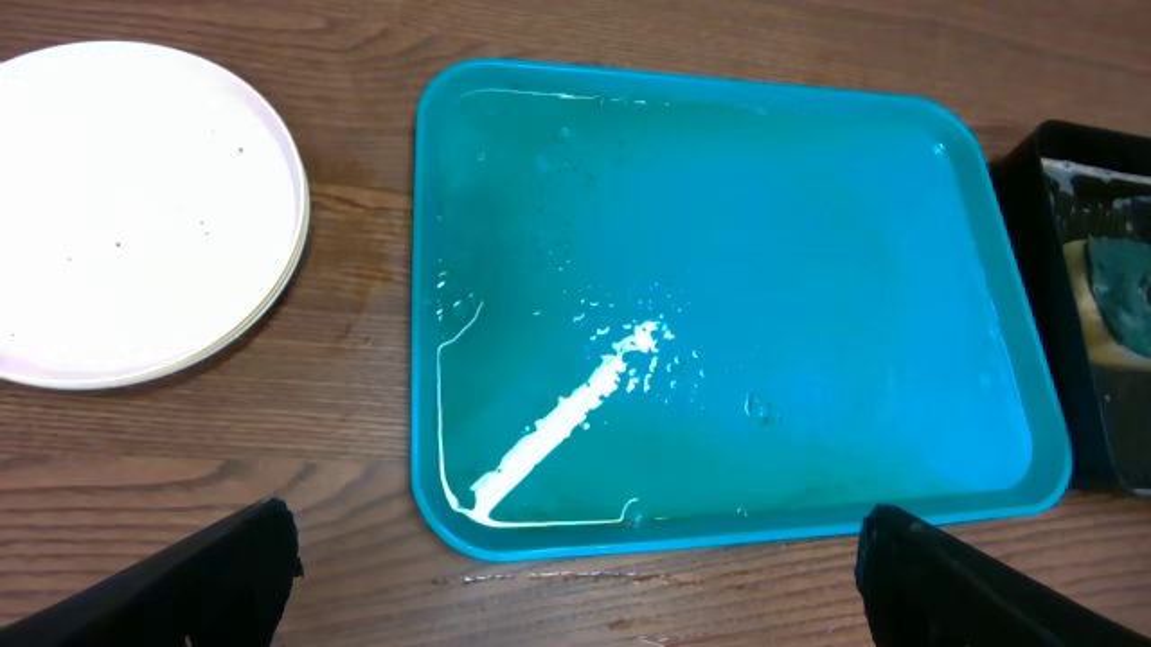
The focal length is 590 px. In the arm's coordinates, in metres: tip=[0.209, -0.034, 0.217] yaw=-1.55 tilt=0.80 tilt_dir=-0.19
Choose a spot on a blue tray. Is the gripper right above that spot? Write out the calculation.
Blue tray: at (729, 353)
Going straight down, the gripper lands at: (484, 520)
Error right in the picture ≈ 0.143 m
Error up in the picture ≈ 0.100 m
Picture right, in the arm's axes = (cos(yaw), sin(yaw)) = (cos(-1.55), sin(-1.55)) = (0.021, -1.000)
Picture up, in the arm's axes = (-sin(yaw), cos(yaw)) = (1.000, 0.021)
Move = error right · picture right + error up · picture up = 0.143 · (0.021, -1.000) + 0.100 · (1.000, 0.021) = (0.103, -0.141) m
Target = tip + move = (0.209, -0.034) + (0.103, -0.141) = (0.312, -0.175) m
Length of the move = √(0.103² + (-0.141)²) = 0.175 m
Lined up (within 0.02 m)? 0.175 ≥ 0.02, so no
